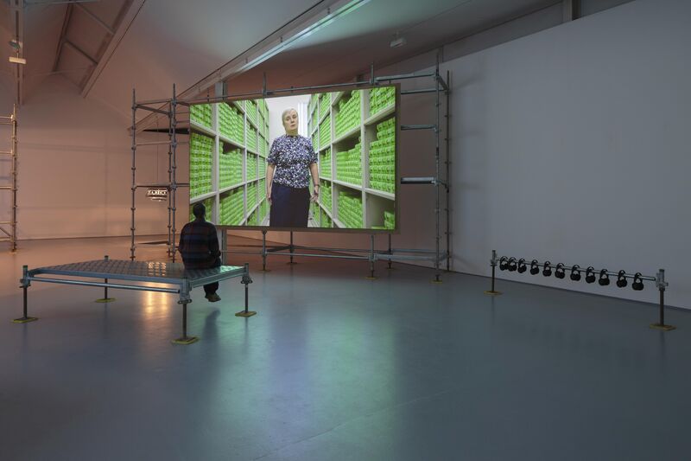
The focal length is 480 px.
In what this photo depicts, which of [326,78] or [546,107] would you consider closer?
[546,107]

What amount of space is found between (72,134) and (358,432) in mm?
14856

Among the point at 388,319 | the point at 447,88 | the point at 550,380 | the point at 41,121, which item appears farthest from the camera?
the point at 41,121

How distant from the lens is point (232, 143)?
769 centimetres

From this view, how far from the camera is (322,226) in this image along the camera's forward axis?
724 cm

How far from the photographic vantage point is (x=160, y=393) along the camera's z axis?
2645mm

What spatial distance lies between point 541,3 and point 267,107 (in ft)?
13.5

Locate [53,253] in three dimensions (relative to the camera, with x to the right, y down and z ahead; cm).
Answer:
(-591, 47, 977)

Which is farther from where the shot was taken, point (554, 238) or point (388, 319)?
point (554, 238)

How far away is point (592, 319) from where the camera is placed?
4.40 m

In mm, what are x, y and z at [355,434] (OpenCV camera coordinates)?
(45, 914, 2162)

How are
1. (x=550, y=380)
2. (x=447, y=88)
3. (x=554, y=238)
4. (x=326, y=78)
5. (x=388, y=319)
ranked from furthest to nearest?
(x=326, y=78) → (x=447, y=88) → (x=554, y=238) → (x=388, y=319) → (x=550, y=380)

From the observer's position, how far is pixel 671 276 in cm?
482

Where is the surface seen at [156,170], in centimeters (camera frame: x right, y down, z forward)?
(-613, -194, 1566)

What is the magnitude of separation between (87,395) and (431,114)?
6480mm

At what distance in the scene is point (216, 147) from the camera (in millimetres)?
7797

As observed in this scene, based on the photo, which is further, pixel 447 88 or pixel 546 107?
pixel 447 88

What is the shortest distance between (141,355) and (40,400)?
829 mm

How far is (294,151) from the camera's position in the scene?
24.2ft

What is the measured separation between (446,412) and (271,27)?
6.03 meters

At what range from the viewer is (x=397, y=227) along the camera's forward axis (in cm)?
668

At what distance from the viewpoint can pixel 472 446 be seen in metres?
2.05

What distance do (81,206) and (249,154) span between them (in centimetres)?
930
